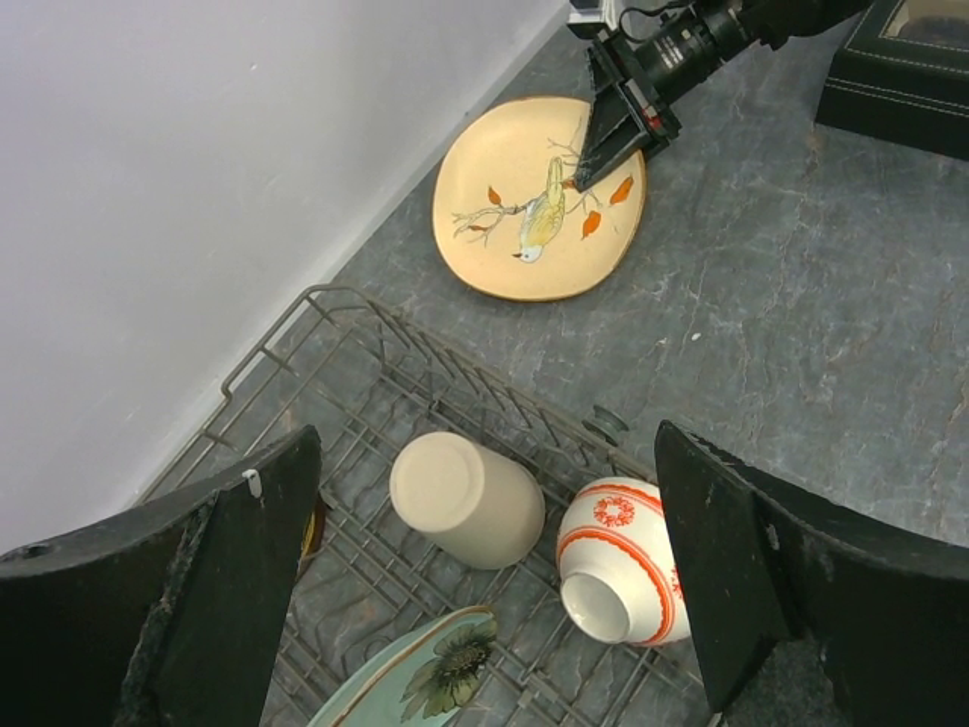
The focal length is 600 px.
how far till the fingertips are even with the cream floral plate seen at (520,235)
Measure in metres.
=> 0.380
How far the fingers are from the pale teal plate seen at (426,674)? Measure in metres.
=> 0.288
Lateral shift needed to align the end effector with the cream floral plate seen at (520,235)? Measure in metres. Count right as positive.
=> +0.028
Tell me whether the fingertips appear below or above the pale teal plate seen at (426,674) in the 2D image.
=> above
